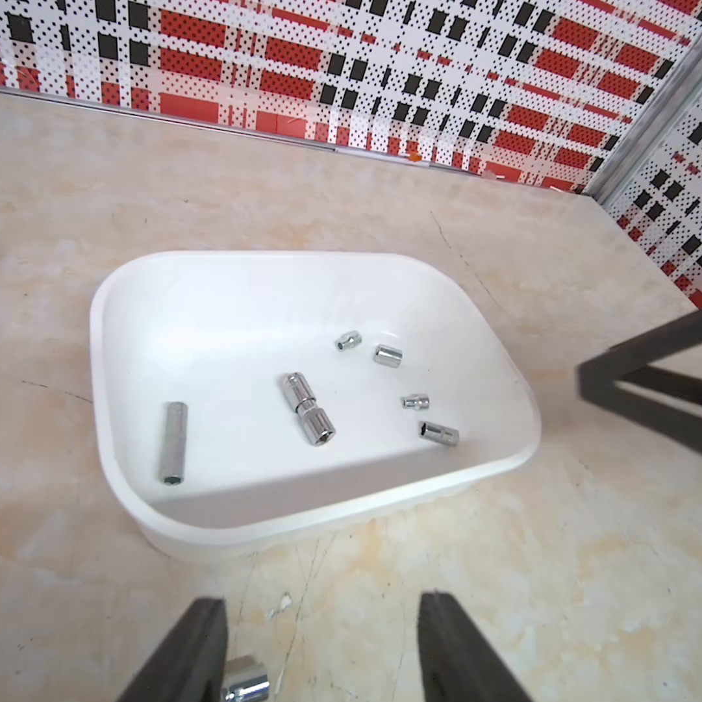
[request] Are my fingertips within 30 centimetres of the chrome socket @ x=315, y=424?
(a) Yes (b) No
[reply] (a)
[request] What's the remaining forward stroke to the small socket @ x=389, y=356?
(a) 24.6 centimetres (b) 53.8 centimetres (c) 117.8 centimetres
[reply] (a)
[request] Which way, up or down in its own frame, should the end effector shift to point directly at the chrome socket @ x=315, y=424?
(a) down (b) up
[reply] (a)
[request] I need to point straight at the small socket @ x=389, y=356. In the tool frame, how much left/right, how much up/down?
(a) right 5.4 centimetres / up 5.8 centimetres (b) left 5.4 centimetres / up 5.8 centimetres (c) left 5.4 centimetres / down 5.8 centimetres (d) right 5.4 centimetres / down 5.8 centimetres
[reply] (d)
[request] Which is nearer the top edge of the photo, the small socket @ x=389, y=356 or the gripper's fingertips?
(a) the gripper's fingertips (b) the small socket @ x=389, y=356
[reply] (b)
